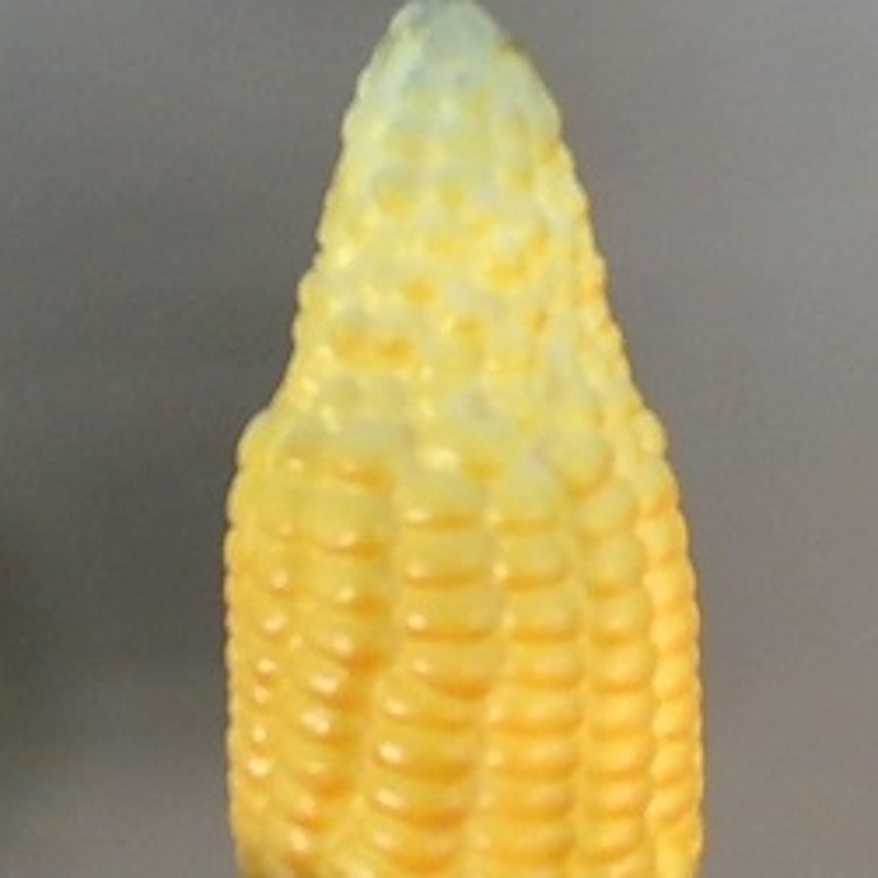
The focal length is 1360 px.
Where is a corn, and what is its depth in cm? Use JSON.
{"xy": [459, 596], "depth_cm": 10.4}
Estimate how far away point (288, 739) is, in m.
0.111
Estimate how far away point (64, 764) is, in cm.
49.0
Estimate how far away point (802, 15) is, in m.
0.362
